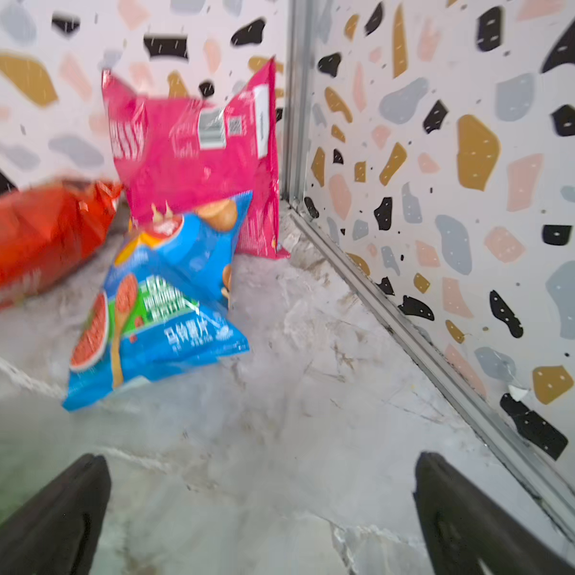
**What forward distance along the gripper's pointing direction separates the fingertips from the blue chip bag located at column 161, row 302 in mm?**
158 mm

**What is the Euclidean distance from the gripper fingertips to the red bag located at column 196, row 152 in mm?**
322 mm

**how far till the fingertips are even with the orange-red bag located at column 30, row 236
Use mm.**
229 mm

**How far left/right must the TCP travel to sit in line with the orange-red bag located at column 30, row 236 in mm?**
left 223 mm

**How far do I need to slide sideways to line up with the blue chip bag located at column 161, row 302 in mm?**
left 81 mm

